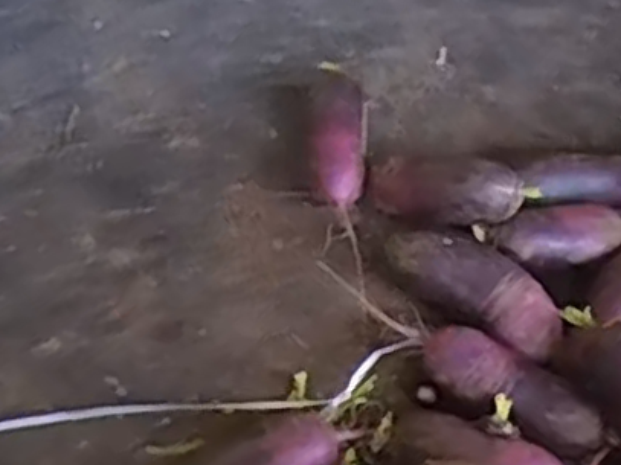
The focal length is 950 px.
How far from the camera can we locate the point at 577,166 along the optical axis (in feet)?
2.605

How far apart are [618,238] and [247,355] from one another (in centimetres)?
31.5

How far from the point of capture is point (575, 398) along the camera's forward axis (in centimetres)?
68.3

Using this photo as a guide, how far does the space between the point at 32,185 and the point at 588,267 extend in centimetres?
48.2

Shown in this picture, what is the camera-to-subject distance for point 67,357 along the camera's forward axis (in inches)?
29.94

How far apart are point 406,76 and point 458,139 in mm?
83

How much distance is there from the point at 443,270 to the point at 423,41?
29.2 cm

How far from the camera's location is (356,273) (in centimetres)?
79.0

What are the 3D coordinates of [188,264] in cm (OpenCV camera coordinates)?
(-10.2, 2.7, 80.2)

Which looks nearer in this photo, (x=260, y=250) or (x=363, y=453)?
(x=363, y=453)

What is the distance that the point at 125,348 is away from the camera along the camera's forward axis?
0.764 m

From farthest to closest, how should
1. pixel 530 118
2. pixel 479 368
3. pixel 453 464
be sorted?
pixel 530 118
pixel 479 368
pixel 453 464

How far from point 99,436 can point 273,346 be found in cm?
14.9

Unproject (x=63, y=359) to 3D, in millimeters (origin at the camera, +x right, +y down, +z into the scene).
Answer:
(-194, 100, 760)

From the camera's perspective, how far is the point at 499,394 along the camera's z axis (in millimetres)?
691

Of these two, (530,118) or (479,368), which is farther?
(530,118)

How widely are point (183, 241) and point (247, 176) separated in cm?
8.8

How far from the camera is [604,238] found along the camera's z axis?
0.765 meters

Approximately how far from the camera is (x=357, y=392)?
742 millimetres

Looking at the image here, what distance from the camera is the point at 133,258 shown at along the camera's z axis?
80.6 centimetres

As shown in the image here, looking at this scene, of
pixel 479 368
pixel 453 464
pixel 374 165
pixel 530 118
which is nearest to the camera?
pixel 453 464

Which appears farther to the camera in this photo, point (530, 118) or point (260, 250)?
point (530, 118)

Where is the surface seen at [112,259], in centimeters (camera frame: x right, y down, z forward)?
(-16.6, 2.3, 80.6)
